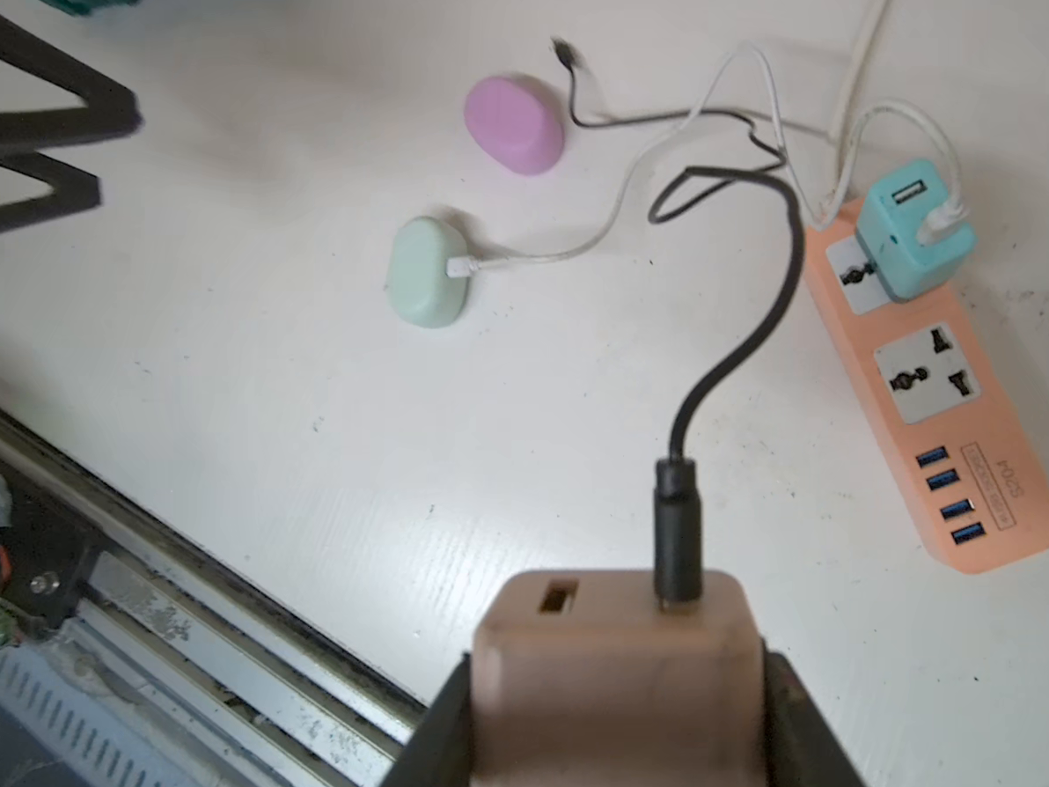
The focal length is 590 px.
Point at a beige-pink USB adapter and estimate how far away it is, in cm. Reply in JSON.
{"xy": [619, 735], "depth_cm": 7.4}
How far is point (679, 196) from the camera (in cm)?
32.9
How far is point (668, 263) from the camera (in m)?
0.325
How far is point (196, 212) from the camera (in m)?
0.412
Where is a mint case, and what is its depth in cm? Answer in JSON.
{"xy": [427, 272], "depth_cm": 34.0}
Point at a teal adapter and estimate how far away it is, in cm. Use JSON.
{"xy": [913, 235], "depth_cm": 22.2}
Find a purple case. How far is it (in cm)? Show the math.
Position in the image: (516, 124)
Endpoints: (471, 91), (557, 159)
Size in pixels = √((557 − 471)² + (159 − 91)²) = 110 px
Actual size ≈ 6.1 cm
Distance = focal length × actual size / size in pixels = 590 × 6.1 / 110 = 32.7 cm
